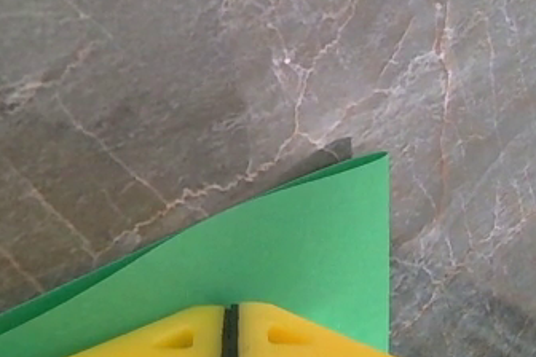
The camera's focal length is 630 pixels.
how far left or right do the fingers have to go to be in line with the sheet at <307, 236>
Right: 1.2 cm.
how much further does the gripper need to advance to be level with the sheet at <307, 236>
0.7 cm.
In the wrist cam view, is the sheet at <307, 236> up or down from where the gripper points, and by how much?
Up: 1.3 cm.
